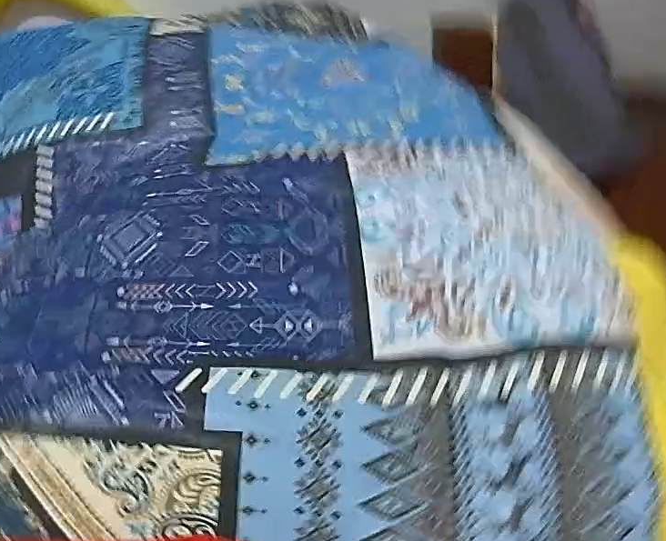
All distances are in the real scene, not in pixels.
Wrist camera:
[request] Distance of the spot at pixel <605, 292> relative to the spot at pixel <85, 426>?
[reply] 229 mm
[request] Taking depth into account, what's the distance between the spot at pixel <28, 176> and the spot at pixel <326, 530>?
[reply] 319 mm
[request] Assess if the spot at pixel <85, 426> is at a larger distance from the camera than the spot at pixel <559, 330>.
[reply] No
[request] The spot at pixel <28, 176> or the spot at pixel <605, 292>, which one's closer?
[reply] The spot at pixel <605, 292>
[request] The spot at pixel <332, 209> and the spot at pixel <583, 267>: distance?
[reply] 126 mm
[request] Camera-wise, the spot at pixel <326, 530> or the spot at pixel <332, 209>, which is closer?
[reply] The spot at pixel <326, 530>
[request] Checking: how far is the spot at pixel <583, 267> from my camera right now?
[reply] 245 mm
